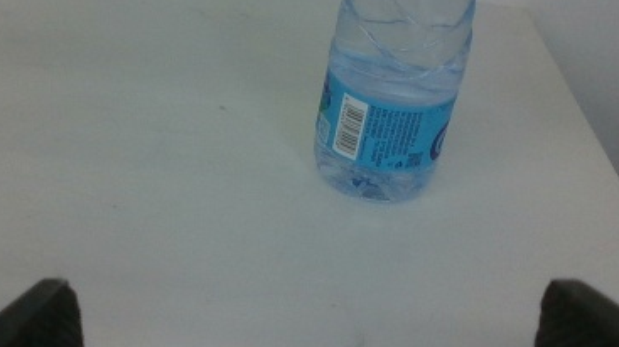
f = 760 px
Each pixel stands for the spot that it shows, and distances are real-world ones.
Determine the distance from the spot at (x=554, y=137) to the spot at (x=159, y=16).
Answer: 276 millimetres.
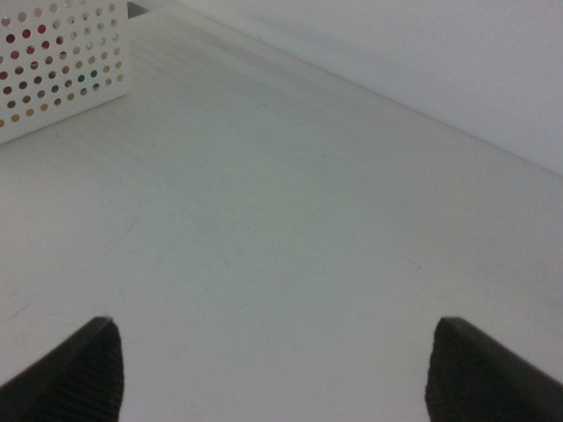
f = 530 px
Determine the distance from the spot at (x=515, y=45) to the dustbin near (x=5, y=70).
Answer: 503 millimetres.
